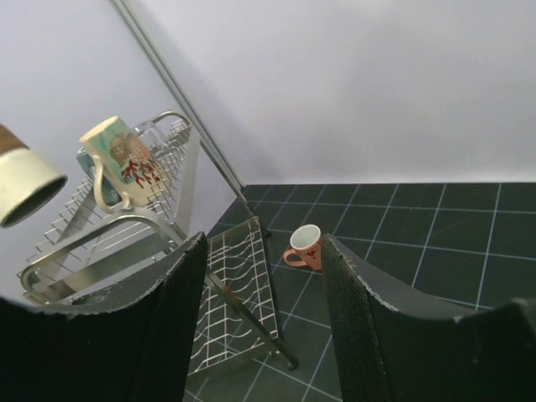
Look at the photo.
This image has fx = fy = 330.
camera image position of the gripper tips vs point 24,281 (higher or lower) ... higher
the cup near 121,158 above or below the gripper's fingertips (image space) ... above
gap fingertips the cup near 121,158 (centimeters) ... 44.9
